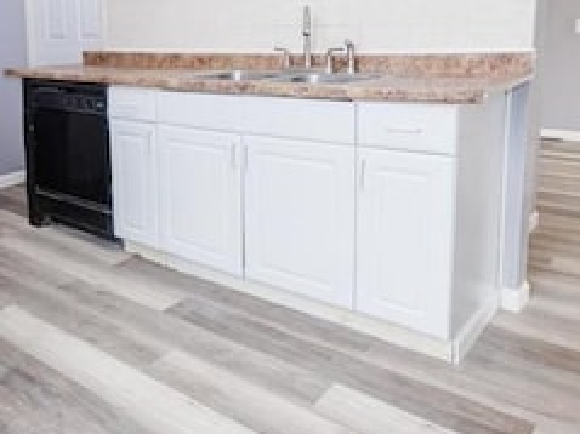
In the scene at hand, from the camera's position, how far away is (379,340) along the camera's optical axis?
7.90 ft

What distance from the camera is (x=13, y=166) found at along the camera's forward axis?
12.8 feet

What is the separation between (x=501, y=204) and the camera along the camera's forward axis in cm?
262

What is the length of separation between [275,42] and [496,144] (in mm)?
1041

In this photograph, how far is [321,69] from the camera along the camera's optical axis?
2.76 meters

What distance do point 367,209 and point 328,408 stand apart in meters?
0.65

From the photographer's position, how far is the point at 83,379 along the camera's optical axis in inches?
77.1

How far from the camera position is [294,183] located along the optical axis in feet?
7.64

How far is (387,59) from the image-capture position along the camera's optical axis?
2.63 metres

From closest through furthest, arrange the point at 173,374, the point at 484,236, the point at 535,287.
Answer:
the point at 173,374 < the point at 484,236 < the point at 535,287

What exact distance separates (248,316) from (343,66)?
1.14 meters

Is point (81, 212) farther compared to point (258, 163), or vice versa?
point (81, 212)

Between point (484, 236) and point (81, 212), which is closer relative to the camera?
point (484, 236)

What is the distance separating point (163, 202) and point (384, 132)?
3.49 ft

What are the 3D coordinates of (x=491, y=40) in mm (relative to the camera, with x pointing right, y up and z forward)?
(706, 682, 2446)

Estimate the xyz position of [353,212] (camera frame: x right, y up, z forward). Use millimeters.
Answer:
(183, 35, 2255)

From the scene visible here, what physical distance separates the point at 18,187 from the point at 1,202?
0.33 meters

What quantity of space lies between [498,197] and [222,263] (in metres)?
1.08

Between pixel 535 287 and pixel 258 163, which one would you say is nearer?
pixel 258 163

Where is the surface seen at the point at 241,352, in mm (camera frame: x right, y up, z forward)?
(-201, -457, 2230)

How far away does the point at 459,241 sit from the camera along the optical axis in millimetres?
2200

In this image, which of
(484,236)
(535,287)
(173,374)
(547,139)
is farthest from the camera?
(547,139)

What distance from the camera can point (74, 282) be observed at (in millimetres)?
2587
